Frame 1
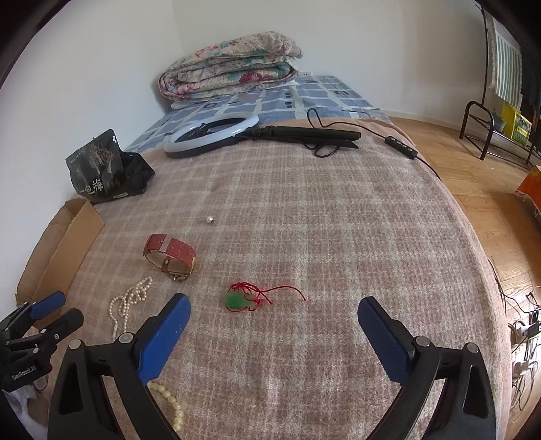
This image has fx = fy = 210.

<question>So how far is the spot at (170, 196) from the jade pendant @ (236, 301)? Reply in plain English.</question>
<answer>The distance is about 22.8 cm.</answer>
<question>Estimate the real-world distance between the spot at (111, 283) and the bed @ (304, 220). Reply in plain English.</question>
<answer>About 27.0 cm apart.</answer>
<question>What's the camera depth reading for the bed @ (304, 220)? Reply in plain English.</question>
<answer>It's roughly 23.6 cm from the lens.</answer>
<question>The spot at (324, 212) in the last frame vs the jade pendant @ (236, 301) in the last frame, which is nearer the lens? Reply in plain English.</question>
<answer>The jade pendant @ (236, 301) in the last frame is closest.</answer>
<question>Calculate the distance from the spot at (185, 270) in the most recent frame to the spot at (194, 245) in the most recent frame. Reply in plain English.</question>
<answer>The distance is about 3.8 cm.</answer>
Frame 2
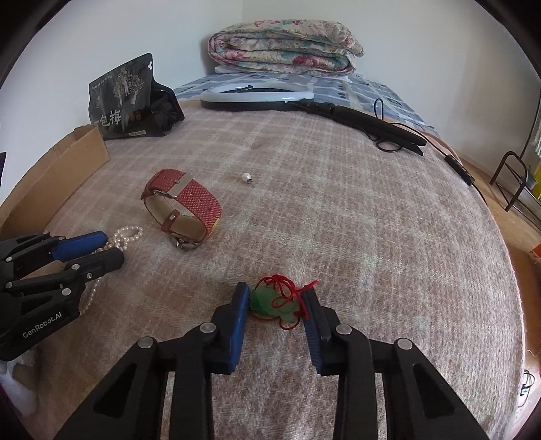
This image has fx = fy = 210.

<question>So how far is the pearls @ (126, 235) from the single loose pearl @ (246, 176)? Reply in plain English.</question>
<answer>Looks like 12.2 cm.</answer>
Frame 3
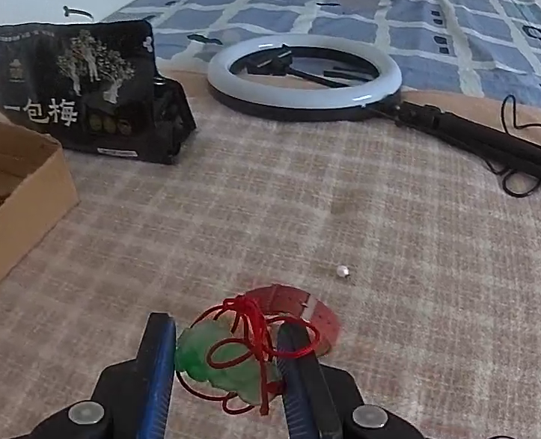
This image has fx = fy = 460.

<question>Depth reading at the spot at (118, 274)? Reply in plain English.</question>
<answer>The spot at (118, 274) sits about 34.5 cm away.</answer>
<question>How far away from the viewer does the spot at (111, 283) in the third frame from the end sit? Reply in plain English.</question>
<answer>Approximately 21.6 cm.</answer>
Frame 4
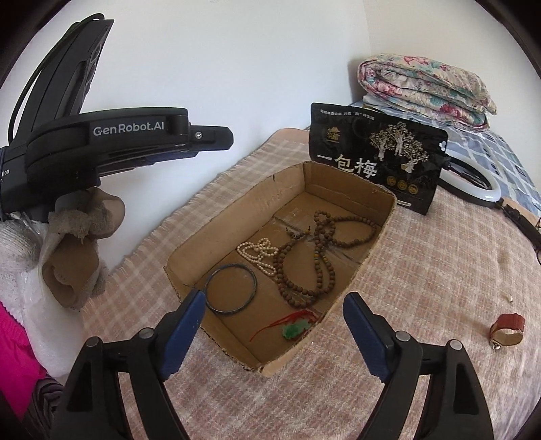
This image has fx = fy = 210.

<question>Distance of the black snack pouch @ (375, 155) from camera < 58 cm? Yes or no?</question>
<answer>yes</answer>
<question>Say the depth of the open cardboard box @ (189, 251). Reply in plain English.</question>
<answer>Maybe 24.5 cm.</answer>
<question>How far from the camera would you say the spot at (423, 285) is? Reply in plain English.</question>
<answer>Around 20.5 cm.</answer>
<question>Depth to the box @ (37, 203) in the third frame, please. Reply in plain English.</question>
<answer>Around 35.2 cm.</answer>
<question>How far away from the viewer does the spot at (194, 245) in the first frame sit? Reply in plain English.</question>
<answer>Approximately 23.6 cm.</answer>
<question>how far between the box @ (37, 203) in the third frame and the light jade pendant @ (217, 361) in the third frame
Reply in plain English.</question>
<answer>About 30.6 cm apart.</answer>
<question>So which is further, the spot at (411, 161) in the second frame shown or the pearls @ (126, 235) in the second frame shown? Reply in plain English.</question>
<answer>Probably the spot at (411, 161) in the second frame shown.</answer>
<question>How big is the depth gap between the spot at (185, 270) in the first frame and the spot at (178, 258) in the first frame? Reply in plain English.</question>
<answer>Roughly 2.8 cm.</answer>
